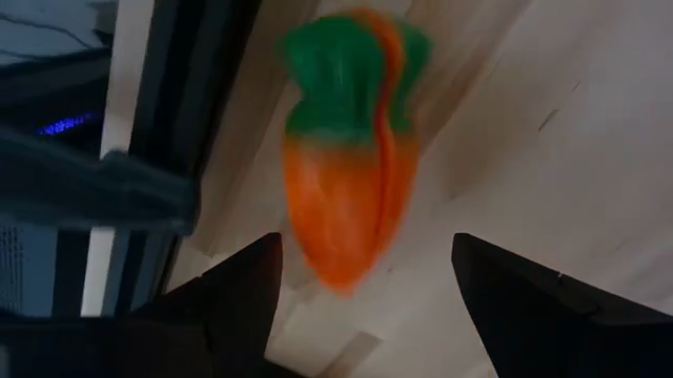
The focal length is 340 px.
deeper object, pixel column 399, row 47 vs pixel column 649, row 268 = pixel column 649, row 268
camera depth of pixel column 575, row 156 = 11.1 cm
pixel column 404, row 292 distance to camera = 15.3 cm
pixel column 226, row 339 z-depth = 6.6 cm
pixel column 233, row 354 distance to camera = 7.0 cm
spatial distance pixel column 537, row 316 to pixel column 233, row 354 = 6.3 cm
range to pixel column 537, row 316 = 6.9 cm
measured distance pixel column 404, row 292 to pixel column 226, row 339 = 10.2 cm
